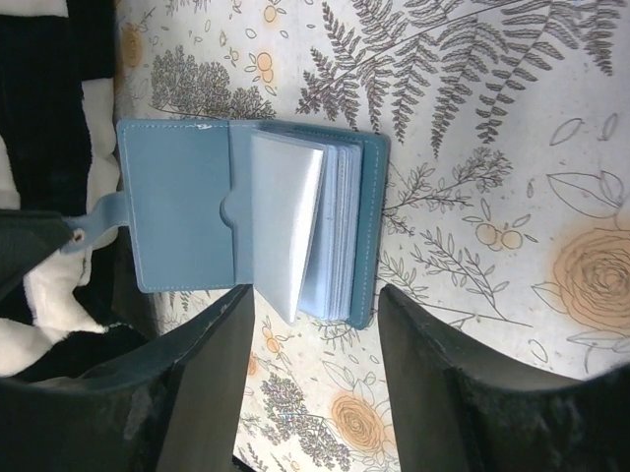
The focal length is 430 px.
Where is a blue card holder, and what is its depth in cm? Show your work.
Location: (181, 206)
Opposite edges: (215, 288), (239, 121)
Apparent size = sqrt((239 - 215)^2 + (288 - 121)^2) = 169 px
Real size ≈ 10.3 cm
Distance = focal length * real size / apparent size = 430 * 10.3 / 169 = 26.2 cm
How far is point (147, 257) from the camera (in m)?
0.249
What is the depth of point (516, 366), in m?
0.077
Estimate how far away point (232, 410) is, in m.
0.113
